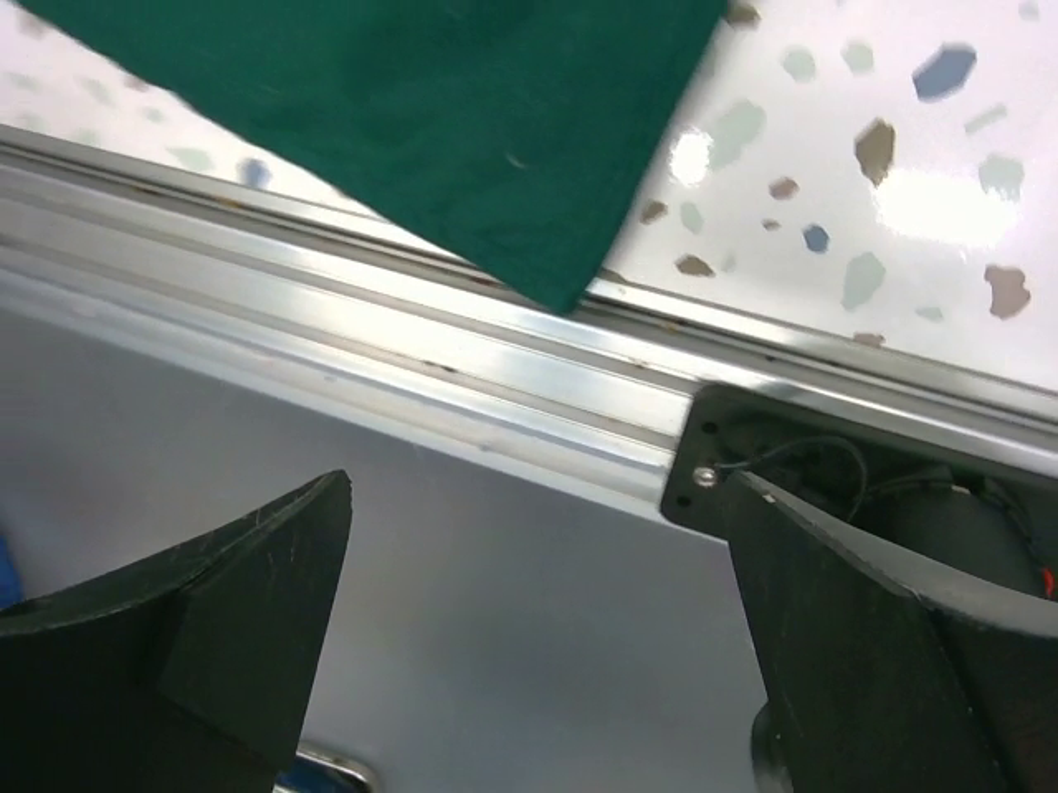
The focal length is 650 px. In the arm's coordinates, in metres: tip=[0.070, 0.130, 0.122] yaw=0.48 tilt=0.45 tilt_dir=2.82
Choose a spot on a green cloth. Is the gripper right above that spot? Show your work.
Green cloth: pixel (498, 124)
Spot straight below the gripper: (642, 293)
Gap right in the image ≈ -0.054 m
Gap up in the image ≈ 0.059 m
Image right, in the arm's axes = (cos(yaw), sin(yaw)) = (cos(0.48), sin(0.48)) = (0.887, 0.462)
Image up, in the arm's axes = (-sin(yaw), cos(yaw)) = (-0.462, 0.887)
Move = gap right × image right + gap up × image up = -0.054 × (0.887, 0.462) + 0.059 × (-0.462, 0.887) = (-0.075, 0.027) m
Target = tip + move = (0.070, 0.130) + (-0.075, 0.027) = (-0.005, 0.157) m
Length of the move = √((-0.075)² + 0.027²) = 0.080 m
Lined up (within 0.02 m)? 0.080 ≥ 0.02, so no
